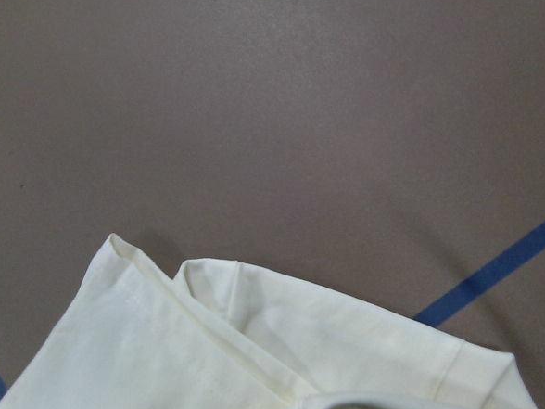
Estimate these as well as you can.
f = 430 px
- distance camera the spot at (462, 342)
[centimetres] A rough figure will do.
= 19
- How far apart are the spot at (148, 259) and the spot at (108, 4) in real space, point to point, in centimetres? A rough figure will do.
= 15
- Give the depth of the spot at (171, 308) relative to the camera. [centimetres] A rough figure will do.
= 22
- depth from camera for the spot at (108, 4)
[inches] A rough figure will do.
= 10
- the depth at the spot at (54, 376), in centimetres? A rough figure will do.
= 23
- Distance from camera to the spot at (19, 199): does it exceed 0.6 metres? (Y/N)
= N
